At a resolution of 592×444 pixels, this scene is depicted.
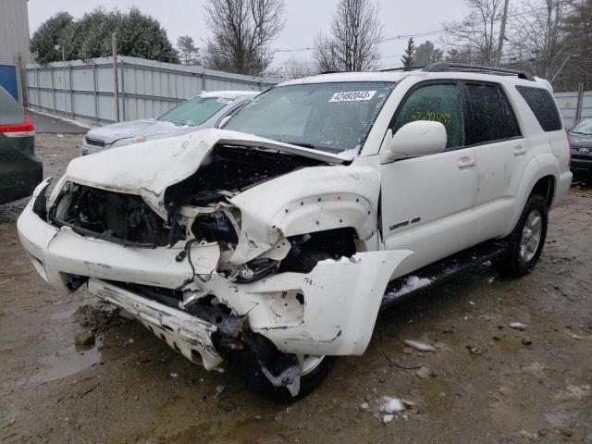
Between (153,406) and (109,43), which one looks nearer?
(153,406)

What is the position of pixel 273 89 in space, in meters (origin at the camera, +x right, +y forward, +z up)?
(-0.19, 4.23, 1.12)

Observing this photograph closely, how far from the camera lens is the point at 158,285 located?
2.40 m

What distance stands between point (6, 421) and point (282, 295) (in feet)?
5.13

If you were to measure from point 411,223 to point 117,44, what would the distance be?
19.3m

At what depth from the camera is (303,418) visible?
8.66ft

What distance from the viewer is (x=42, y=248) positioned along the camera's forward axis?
279 cm

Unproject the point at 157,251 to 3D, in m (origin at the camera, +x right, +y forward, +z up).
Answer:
(-0.68, 2.48, -0.14)

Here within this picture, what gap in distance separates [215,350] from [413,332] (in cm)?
184

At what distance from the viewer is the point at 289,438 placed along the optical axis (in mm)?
2477

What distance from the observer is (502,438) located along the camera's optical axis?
2.53m

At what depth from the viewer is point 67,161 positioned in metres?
10.7

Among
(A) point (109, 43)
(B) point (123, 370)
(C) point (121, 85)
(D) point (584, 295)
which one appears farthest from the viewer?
(A) point (109, 43)

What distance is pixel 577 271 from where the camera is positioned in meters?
5.12

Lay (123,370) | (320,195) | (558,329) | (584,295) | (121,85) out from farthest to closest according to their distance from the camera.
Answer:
(121,85), (584,295), (558,329), (123,370), (320,195)

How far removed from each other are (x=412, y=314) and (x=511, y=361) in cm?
84

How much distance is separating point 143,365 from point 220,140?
5.09 feet

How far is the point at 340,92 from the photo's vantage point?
11.6 ft

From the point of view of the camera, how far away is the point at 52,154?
37.7ft

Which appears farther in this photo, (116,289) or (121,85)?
(121,85)

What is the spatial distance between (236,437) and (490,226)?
266 centimetres

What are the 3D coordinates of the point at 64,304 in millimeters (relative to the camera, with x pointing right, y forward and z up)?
(-1805, 3895, -645)

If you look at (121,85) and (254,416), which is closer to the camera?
(254,416)
